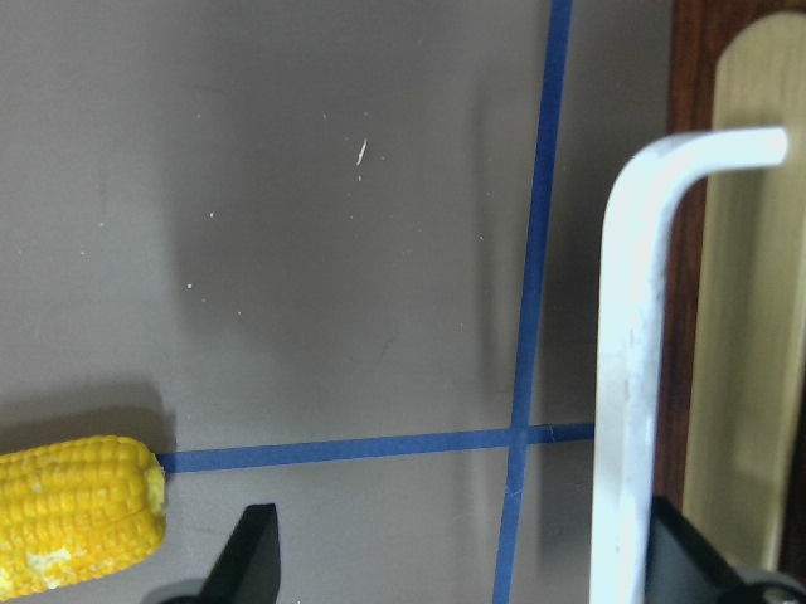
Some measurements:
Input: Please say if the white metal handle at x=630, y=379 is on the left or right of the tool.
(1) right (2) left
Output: (1)
